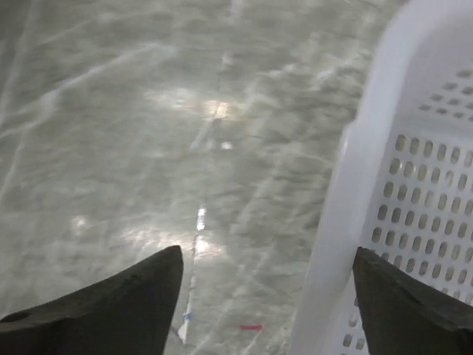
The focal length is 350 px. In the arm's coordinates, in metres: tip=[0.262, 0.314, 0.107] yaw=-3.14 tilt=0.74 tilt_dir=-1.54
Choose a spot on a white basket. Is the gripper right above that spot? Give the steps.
White basket: pixel (443, 185)
Where the gripper would land: (276, 220)
Offset right in the image ≈ 0.111 m
Offset up in the image ≈ 0.026 m
Image right, in the arm's axes = (cos(yaw), sin(yaw)) = (cos(-3.14), sin(-3.14)) = (-1.000, -0.002)
Image up, in the arm's axes = (-sin(yaw), cos(yaw)) = (0.002, -1.000)
Move = offset right × image right + offset up × image up = 0.111 × (-1.000, -0.002) + 0.026 × (0.002, -1.000) = (-0.111, -0.026) m
Target = tip + move = (0.262, 0.314) + (-0.111, -0.026) = (0.151, 0.288) m
Distance to move = √((-0.111)² + (-0.026)²) = 0.114 m
Lined up (within 0.02 m)? 0.114 ≥ 0.02, so no
